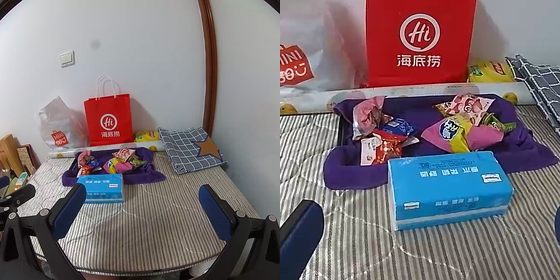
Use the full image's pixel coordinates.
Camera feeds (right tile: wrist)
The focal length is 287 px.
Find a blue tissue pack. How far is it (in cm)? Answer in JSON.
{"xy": [447, 188], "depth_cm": 35.0}
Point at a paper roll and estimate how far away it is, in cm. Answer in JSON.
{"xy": [315, 102], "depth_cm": 54.9}
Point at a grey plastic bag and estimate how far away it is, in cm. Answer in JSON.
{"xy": [282, 42], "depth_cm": 48.1}
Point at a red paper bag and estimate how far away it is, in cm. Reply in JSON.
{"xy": [421, 32], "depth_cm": 58.5}
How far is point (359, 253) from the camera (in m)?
0.32
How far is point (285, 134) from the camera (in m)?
0.50
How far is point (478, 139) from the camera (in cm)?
45.6
